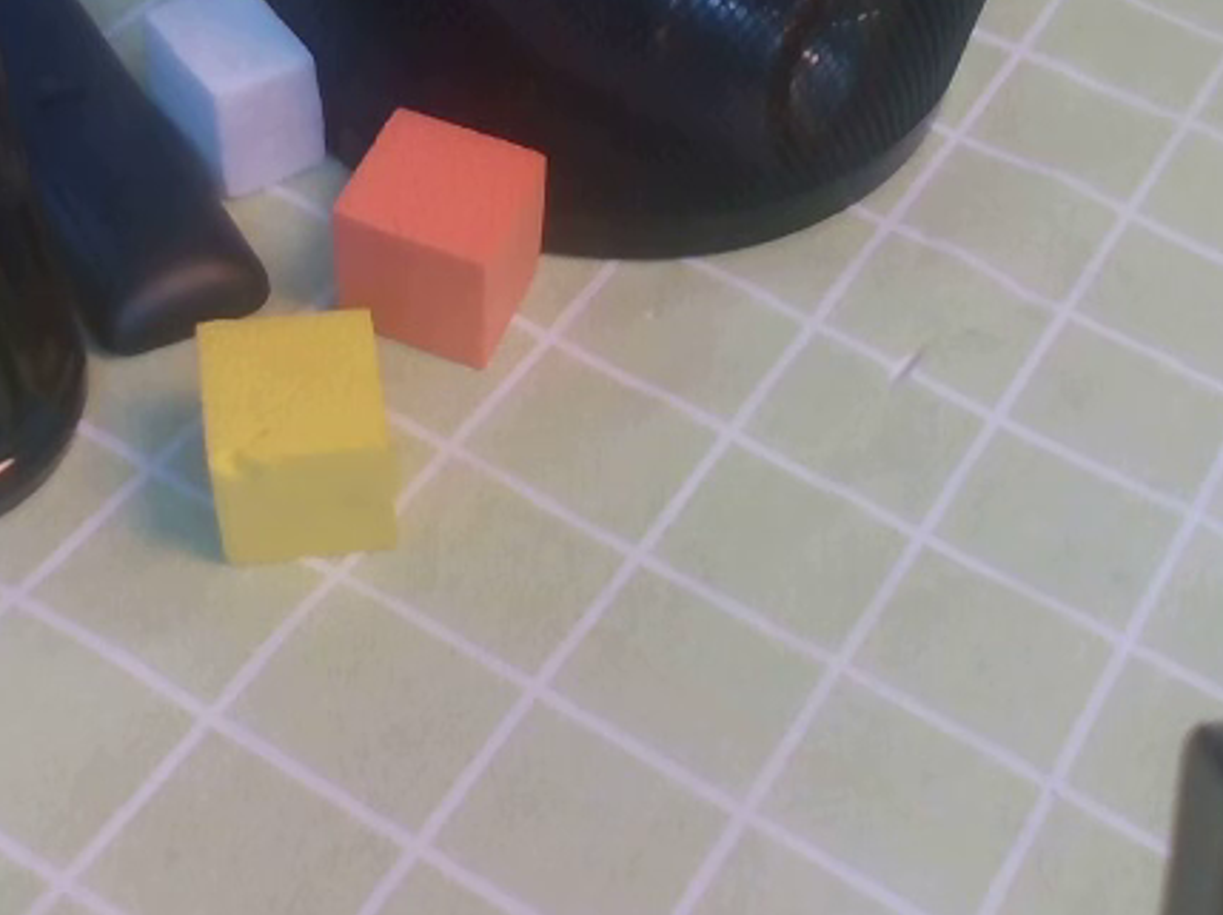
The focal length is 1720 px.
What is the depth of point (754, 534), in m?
0.377
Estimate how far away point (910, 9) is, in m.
0.407
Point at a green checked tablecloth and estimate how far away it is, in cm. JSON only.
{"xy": [899, 679], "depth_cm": 36.0}
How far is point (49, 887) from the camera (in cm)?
31.7
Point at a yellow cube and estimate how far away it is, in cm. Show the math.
Pixel: (295, 426)
Endpoints: (286, 317), (312, 558)
Size in pixels = √((312 − 286)² + (558 − 317)²) = 242 px
True size ≈ 5.0 cm
Distance from the camera = focal length × true size / size in pixels = 1720 × 5.0 / 242 = 35.5 cm
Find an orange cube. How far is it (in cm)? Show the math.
Pixel: (437, 235)
Endpoints: (399, 340), (472, 133)
Size in pixels = √((472 − 399)² + (340 − 133)²) = 219 px
True size ≈ 4.9 cm
Distance from the camera = focal length × true size / size in pixels = 1720 × 4.9 / 219 = 38.5 cm
